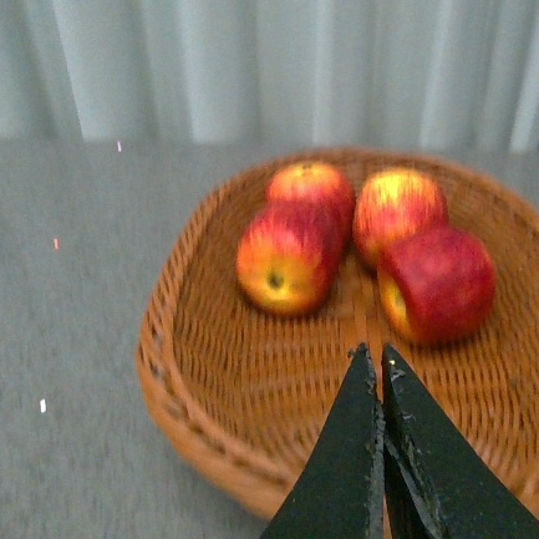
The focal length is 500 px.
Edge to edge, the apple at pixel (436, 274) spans 2.8 inches.
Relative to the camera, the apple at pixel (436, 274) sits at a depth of 10.9 inches.
